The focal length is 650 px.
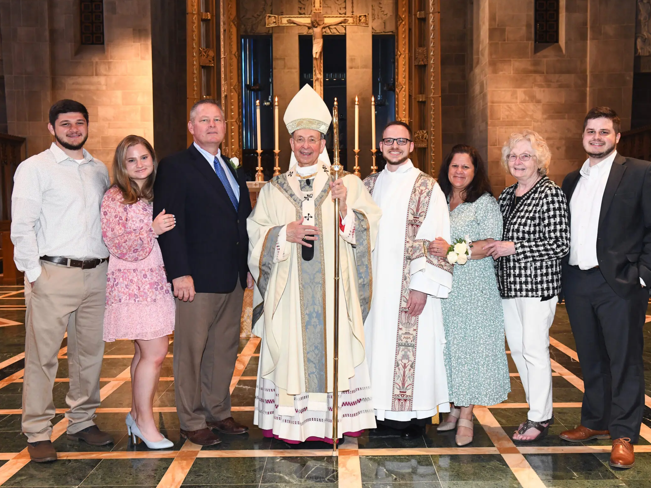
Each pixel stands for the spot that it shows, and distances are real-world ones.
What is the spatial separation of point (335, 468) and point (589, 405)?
147cm

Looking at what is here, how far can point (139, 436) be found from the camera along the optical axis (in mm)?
3589

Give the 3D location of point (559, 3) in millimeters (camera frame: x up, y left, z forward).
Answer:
(5399, -5247, 14451)

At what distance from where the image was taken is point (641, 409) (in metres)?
3.26

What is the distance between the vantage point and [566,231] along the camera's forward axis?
3392mm

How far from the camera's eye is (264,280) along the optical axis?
140 inches

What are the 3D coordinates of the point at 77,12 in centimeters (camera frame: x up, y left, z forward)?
(521, 558, 1481)

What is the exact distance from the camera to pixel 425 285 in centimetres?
348

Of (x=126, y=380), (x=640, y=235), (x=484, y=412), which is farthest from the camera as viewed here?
(x=126, y=380)

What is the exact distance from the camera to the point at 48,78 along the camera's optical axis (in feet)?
47.9

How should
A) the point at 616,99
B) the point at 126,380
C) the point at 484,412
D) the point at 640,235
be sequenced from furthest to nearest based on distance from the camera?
the point at 616,99 > the point at 126,380 > the point at 484,412 > the point at 640,235

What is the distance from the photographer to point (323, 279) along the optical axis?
3.54 meters

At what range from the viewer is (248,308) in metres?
6.38

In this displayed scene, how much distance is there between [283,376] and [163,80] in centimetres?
1348

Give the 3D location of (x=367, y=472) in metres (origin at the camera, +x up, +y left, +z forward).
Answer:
(-1.11, -0.20, 3.16)

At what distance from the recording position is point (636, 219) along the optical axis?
328cm

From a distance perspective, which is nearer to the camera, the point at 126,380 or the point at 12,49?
the point at 126,380

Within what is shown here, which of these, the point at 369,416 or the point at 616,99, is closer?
the point at 369,416

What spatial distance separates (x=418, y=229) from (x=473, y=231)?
308 mm

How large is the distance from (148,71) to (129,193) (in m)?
12.0

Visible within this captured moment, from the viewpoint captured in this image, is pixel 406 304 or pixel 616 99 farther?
pixel 616 99

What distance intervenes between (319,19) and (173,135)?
25.6ft

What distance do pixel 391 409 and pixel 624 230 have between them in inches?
60.9
